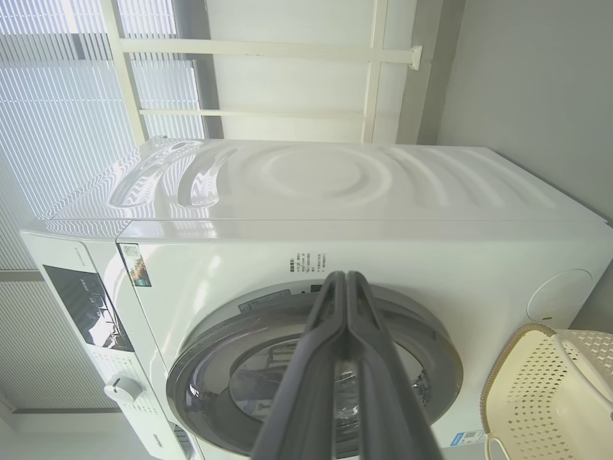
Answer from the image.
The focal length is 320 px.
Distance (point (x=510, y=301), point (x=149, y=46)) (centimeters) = 131.3
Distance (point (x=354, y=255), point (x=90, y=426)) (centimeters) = 260.3
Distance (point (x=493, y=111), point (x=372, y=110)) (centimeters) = 54.9
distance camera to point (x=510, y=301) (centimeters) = 45.3
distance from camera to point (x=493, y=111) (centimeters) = 78.7
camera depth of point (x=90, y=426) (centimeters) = 208.8
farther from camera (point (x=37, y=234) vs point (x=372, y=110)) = point (x=372, y=110)
